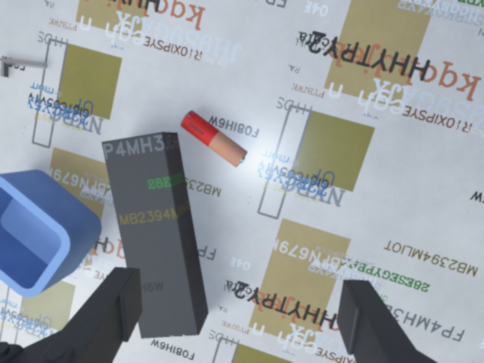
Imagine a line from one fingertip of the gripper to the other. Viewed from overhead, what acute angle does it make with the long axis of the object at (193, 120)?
33°
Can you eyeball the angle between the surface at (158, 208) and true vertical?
90°
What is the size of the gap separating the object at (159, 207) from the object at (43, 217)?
3 cm
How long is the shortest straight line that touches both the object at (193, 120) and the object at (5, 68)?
12 cm
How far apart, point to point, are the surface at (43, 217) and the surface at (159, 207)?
8 cm
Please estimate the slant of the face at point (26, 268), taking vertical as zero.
0°
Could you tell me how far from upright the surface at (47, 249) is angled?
90°
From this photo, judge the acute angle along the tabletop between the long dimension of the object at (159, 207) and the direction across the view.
81°
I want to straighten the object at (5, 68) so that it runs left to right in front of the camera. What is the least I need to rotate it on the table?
7°
